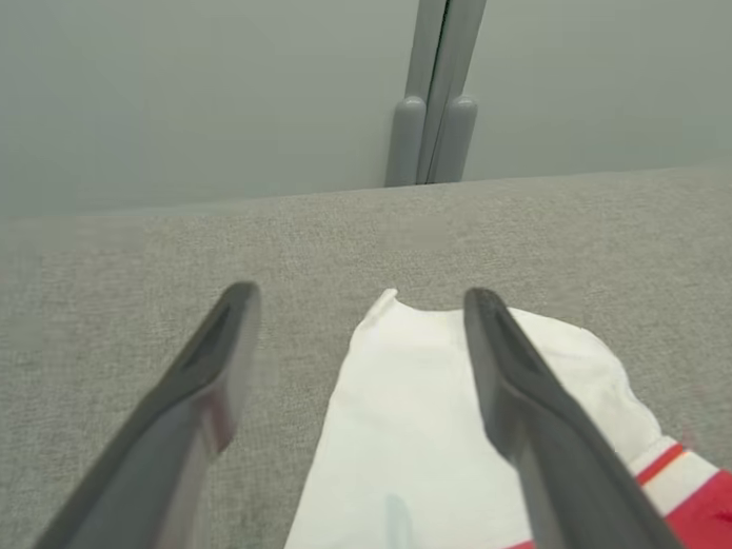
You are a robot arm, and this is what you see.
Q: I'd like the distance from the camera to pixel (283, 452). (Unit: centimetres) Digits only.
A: 18.7
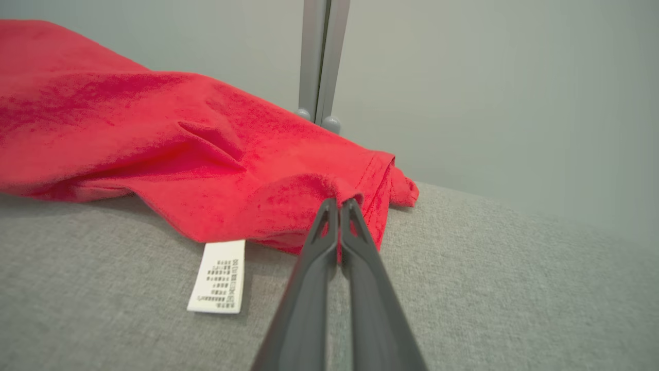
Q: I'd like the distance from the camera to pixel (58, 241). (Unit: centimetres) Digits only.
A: 13.4
